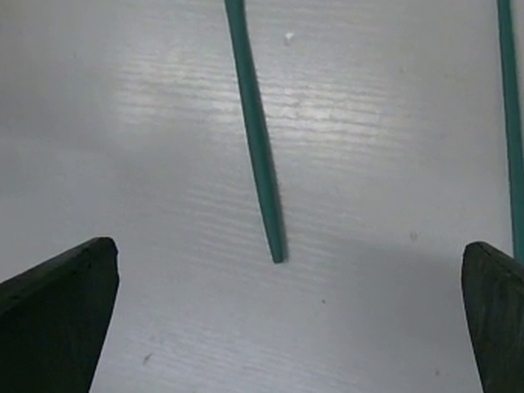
If the gripper pushed the straight teal handle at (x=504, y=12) sideways away from itself, which way would the straight teal handle slide, right or left, from the camera's view?
Right.
In normalised coordinates running from -1 at the right edge to +1 at the left edge, is the straight teal handle's horizontal coordinate negative or positive?
Negative.
